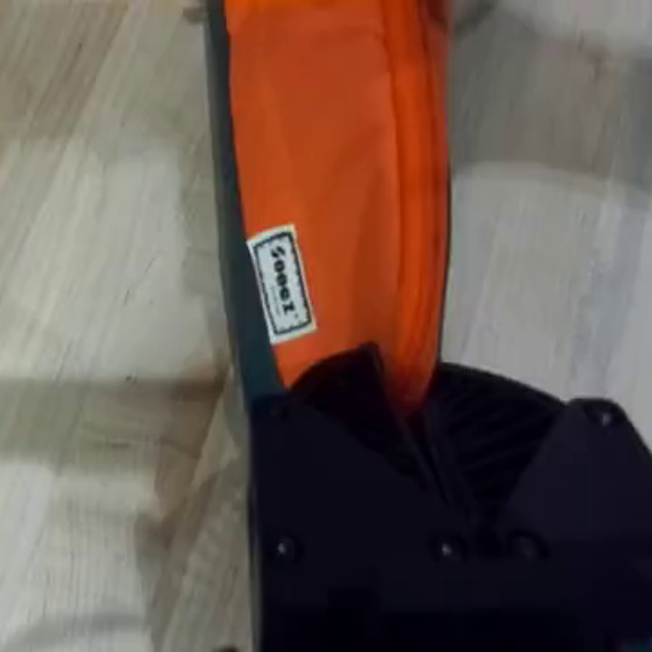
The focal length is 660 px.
1. Estimate depth: the little white label.
21.6 centimetres
2. What length does the little white label have?
3.6 centimetres
